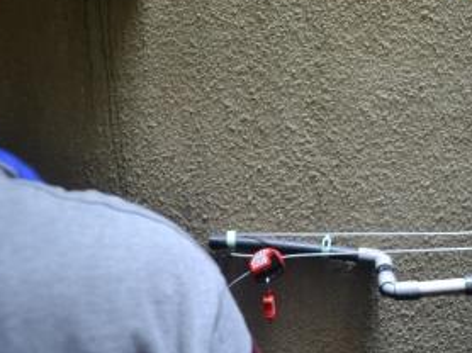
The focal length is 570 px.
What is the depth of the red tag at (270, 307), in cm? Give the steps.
Opposite edges: (268, 290), (271, 320)
Physical size ≈ 6.6 cm
Size in the image = √((271 - 268)² + (320 - 290)²) = 30 px
Depth = focal length × physical size / size in the image = 570 × 6.6 / 30 = 125.4 cm
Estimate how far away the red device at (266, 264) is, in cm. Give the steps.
Opposite edges: (248, 264), (284, 264)
Physical size ≈ 7.9 cm
Size in the image = 284 - 248 = 36 px
Depth = focal length × physical size / size in the image = 570 × 7.9 / 36 = 125.1 cm
